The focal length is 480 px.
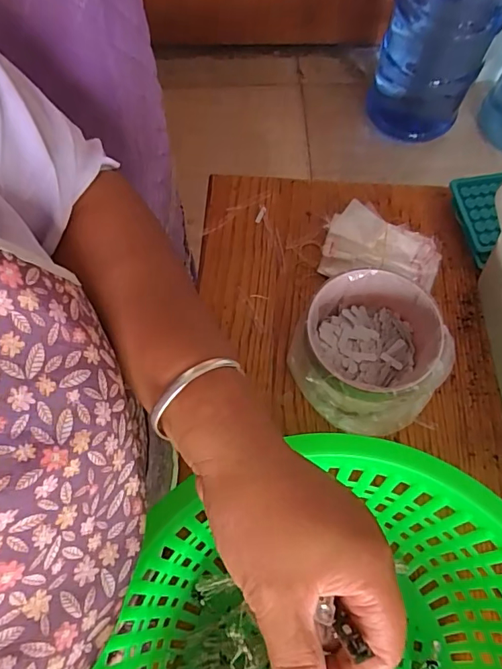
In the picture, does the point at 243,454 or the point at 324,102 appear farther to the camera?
the point at 324,102

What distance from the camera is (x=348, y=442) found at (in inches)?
13.17

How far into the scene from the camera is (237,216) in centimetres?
54.0

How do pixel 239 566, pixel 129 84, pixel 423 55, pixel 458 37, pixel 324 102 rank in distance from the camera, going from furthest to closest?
pixel 324 102 → pixel 423 55 → pixel 458 37 → pixel 129 84 → pixel 239 566

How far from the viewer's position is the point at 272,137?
4.300 feet

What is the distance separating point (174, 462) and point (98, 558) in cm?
16.6

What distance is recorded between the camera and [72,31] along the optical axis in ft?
1.190

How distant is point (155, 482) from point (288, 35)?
1.407 metres

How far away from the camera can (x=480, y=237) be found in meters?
0.507

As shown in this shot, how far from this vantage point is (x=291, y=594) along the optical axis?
189mm

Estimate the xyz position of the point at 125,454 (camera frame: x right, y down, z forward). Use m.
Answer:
(-0.064, 0.061, 0.241)

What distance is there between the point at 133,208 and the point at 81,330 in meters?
0.113

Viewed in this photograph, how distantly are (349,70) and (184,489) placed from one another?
1.328 meters

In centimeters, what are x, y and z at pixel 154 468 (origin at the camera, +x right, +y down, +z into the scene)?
(-7.8, 10.7, 38.1)

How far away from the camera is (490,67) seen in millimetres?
1257

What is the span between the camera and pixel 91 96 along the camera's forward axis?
39.6cm

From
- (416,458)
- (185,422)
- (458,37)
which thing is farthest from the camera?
(458,37)

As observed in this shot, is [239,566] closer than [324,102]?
Yes

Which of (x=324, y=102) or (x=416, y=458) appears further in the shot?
(x=324, y=102)

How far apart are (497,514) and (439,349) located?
13.0 centimetres

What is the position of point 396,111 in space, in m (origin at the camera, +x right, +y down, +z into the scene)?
(0.382, -0.583, 1.242)

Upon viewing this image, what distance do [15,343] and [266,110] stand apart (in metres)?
1.292

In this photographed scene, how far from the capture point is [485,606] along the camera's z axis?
353 millimetres
